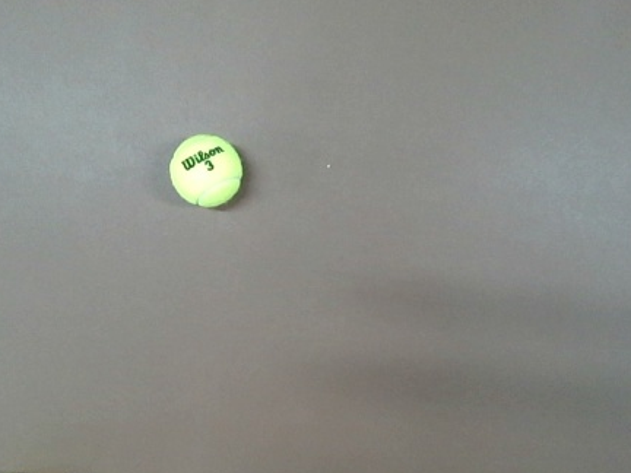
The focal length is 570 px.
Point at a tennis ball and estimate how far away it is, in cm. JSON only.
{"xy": [206, 170], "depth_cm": 52.2}
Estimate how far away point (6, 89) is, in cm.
56.1
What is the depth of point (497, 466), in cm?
64.6
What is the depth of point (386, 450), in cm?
63.8
